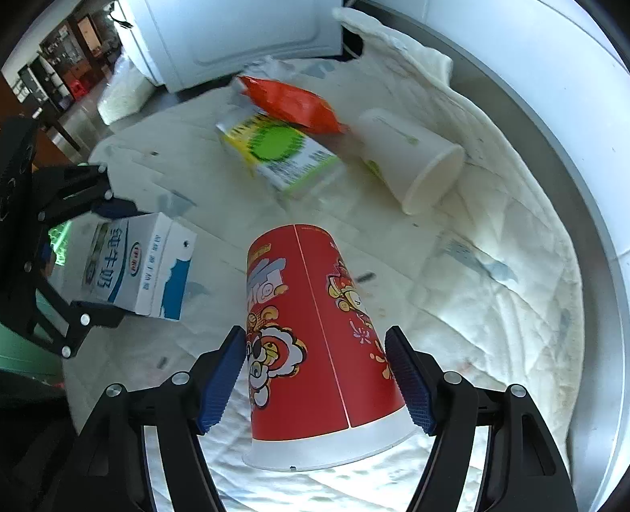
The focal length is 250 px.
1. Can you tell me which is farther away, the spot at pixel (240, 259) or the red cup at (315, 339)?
Of the spot at pixel (240, 259) and the red cup at (315, 339), the more distant from the viewpoint is the spot at pixel (240, 259).
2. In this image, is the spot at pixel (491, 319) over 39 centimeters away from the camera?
no
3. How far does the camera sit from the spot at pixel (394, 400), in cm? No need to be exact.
The camera sees the spot at pixel (394, 400) at a depth of 8 centimeters.
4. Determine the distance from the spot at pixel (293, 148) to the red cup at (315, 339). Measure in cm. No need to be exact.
As the crow flies, the spot at pixel (293, 148) to the red cup at (315, 339) is 14 centimeters.
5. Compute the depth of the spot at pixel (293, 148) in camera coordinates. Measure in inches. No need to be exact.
In camera coordinates, the spot at pixel (293, 148) has a depth of 7 inches.
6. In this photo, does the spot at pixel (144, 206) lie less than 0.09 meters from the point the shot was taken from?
no
